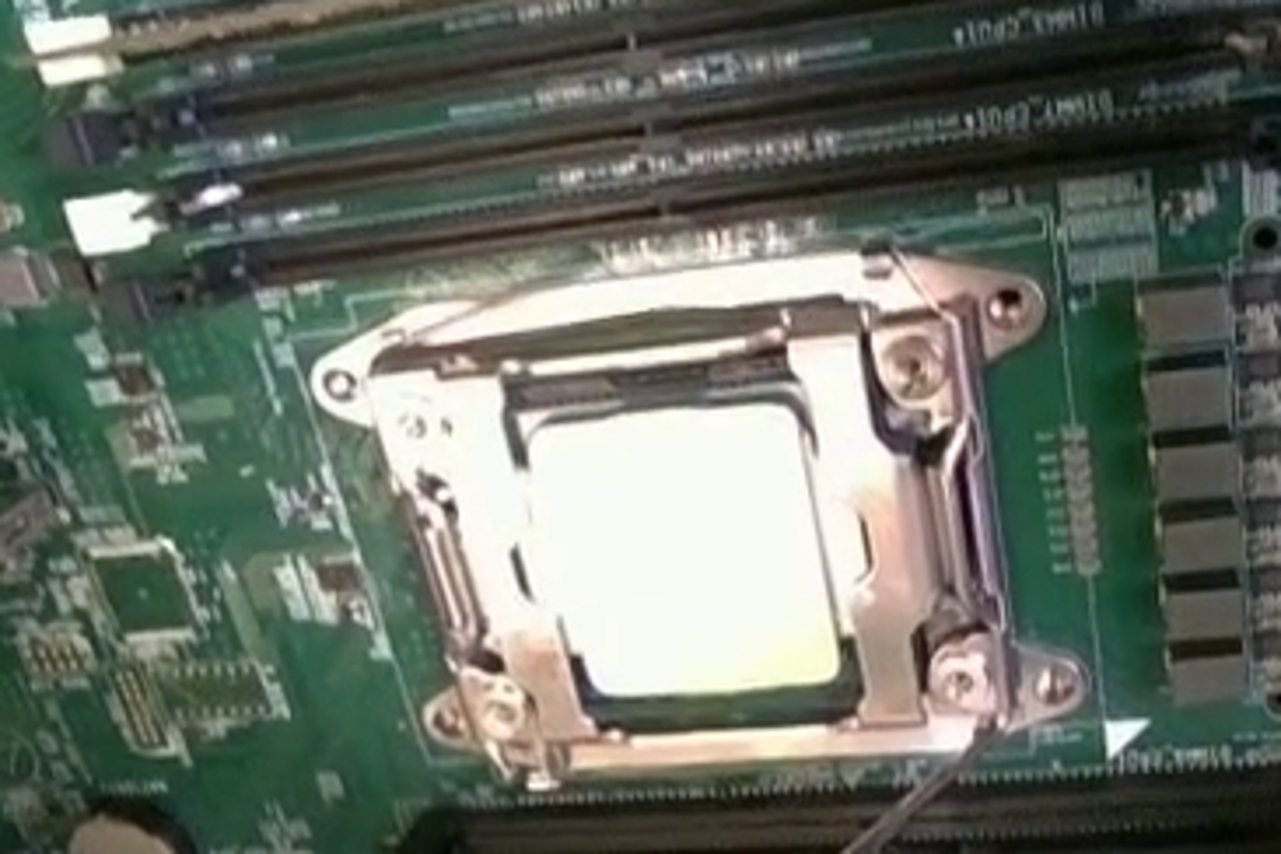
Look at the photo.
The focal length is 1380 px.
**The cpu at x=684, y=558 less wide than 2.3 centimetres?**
No.

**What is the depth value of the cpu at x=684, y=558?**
19.0 centimetres.

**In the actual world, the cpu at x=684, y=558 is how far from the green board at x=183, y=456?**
7.9 centimetres.

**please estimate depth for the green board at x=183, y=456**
20.4 centimetres.

